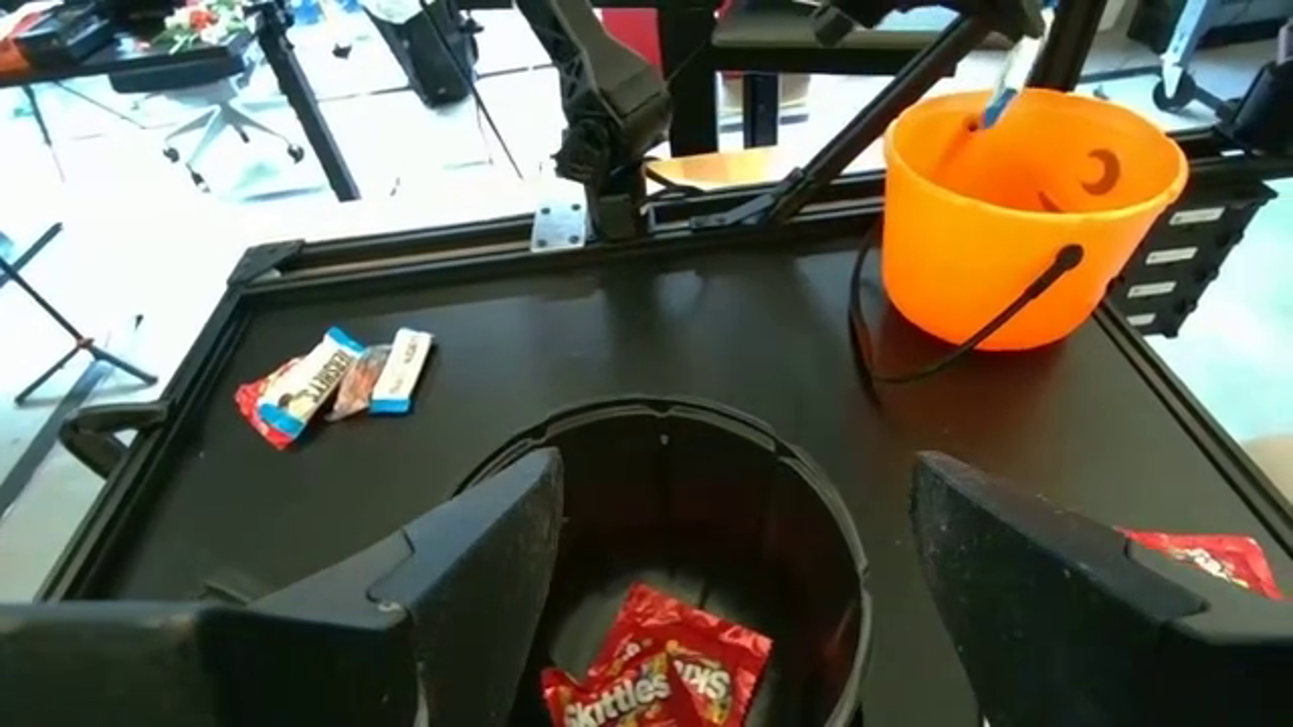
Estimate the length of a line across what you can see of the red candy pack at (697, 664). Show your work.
True size ~ 8.1 cm
Opposite edges: (612, 630), (754, 688)
Size in pixels = sqrt((754 - 612)**2 + (688 - 630)**2) = 153 px
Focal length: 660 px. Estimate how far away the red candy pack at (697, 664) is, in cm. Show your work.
Distance from the camera = focal length * true size / size in pixels = 660 * 8.1 / 153 = 34.9 cm
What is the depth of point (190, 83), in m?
2.386
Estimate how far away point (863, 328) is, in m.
0.507
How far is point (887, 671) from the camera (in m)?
0.338
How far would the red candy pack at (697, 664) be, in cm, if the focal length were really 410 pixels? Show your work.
Distance from the camera = focal length * true size / size in pixels = 410 * 8.1 / 153 = 21.7 cm
